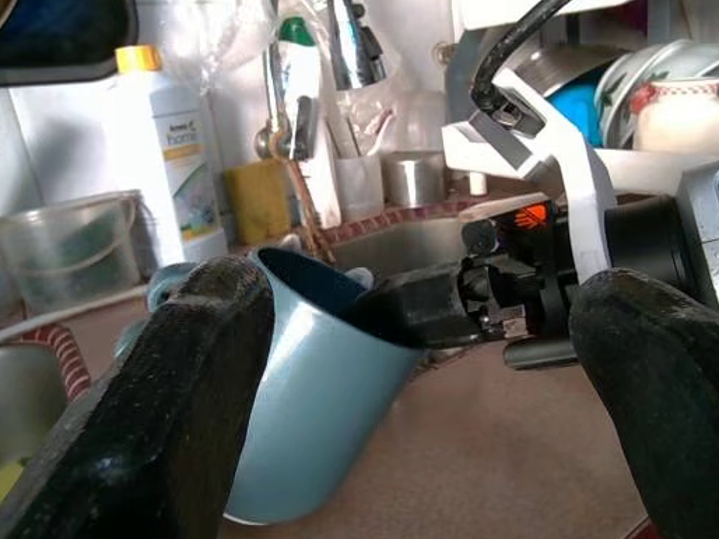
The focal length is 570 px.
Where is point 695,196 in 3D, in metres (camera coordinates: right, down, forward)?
(0.107, -0.023, 0.173)

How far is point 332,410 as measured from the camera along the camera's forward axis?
208 millimetres

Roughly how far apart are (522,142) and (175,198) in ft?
1.372

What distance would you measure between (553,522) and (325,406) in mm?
105

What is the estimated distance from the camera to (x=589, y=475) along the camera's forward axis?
246 mm

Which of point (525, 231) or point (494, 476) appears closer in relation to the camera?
point (525, 231)

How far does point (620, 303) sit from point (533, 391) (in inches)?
9.42

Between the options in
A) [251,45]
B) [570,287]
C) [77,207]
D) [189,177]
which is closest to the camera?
[570,287]

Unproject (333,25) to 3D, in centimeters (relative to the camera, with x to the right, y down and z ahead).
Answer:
(-2.3, -22.3, 50.6)

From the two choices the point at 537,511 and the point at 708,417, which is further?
the point at 537,511

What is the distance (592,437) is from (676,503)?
0.214 meters

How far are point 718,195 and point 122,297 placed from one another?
49.1 cm

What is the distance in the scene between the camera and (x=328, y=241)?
0.680 m

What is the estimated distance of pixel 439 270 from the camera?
220mm

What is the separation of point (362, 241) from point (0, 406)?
0.398 meters

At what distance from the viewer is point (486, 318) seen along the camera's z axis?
0.210 metres

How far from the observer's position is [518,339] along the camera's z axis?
0.207m

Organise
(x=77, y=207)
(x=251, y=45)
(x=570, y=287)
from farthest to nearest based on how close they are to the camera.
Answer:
1. (x=251, y=45)
2. (x=77, y=207)
3. (x=570, y=287)

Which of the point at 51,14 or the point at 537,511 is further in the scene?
the point at 51,14

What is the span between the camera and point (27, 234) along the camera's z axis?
0.481m

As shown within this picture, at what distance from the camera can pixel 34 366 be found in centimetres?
50.2

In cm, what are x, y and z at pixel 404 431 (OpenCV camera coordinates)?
(2.4, 8.3, 29.4)

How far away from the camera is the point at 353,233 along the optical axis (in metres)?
0.696
